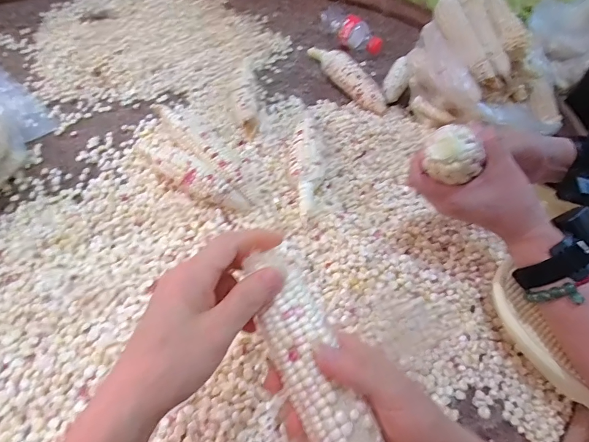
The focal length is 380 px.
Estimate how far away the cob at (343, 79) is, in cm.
72.0
